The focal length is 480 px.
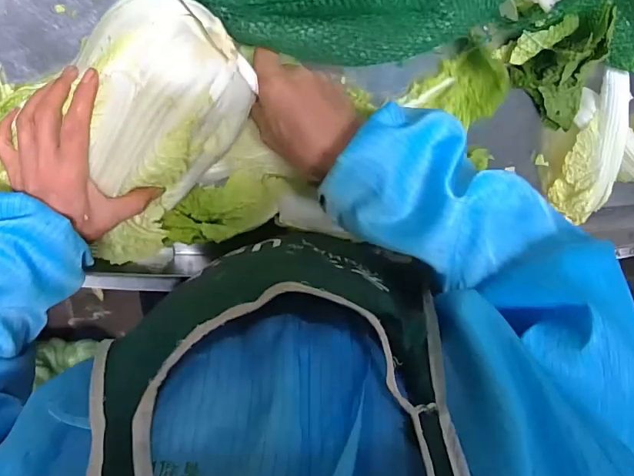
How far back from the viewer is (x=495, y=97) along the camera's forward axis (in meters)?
0.386

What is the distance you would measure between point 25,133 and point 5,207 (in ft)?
0.201

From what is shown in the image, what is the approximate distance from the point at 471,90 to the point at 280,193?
0.653ft

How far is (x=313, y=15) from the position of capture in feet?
1.016

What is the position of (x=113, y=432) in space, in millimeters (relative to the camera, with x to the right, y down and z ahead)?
(-87, 95, 196)

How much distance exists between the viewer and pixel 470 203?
0.322m

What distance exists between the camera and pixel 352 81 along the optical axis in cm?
41.2

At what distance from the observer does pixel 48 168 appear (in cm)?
31.1

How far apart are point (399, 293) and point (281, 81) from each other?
17.7 centimetres

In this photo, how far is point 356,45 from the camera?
0.310 m

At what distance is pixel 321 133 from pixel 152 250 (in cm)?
19.8

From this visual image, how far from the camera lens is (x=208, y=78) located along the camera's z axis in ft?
1.025

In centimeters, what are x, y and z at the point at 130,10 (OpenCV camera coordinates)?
(-13.2, -16.8, 30.1)

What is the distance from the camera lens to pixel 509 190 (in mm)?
325

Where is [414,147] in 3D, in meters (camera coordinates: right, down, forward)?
(0.070, -0.059, 0.324)

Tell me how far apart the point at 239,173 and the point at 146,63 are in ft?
0.554

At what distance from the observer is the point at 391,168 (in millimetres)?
314
